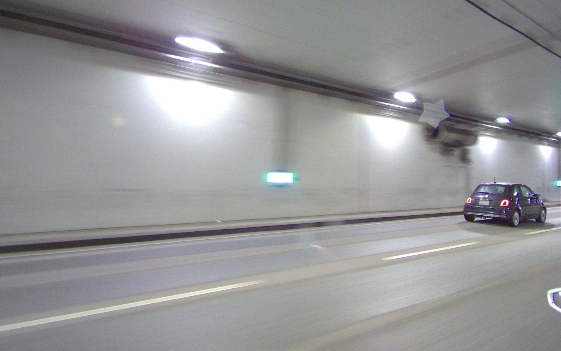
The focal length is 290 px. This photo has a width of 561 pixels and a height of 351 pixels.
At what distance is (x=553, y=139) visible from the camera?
22.1 metres

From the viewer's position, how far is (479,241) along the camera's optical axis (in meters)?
7.10

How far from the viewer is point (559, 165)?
23.0m

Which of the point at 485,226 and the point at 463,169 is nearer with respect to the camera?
the point at 485,226

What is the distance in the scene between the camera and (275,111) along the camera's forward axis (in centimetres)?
984

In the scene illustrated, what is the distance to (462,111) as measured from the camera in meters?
15.3

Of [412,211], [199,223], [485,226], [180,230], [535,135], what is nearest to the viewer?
[180,230]

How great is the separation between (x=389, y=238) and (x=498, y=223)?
5.60 m

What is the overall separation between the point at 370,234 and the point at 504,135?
16.3 m

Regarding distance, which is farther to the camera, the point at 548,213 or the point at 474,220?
the point at 548,213

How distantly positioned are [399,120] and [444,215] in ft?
14.5

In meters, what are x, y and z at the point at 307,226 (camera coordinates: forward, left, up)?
(8.84, -0.76, -1.45)

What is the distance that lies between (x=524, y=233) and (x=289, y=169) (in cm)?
717

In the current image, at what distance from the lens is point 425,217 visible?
1145cm

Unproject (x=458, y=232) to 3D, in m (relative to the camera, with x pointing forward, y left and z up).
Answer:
(8.18, -5.01, -1.51)

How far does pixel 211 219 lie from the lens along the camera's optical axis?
8640 mm

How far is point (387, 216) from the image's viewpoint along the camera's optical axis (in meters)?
10.8

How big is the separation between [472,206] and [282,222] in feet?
21.8

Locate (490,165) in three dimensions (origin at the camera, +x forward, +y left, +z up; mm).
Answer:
(17353, -12535, 689)

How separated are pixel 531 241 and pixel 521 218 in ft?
17.1

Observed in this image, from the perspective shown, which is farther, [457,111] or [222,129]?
[457,111]

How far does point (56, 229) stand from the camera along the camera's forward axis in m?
6.76

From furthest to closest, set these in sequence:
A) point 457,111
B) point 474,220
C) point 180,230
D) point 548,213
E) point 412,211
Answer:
1. point 457,111
2. point 548,213
3. point 412,211
4. point 474,220
5. point 180,230
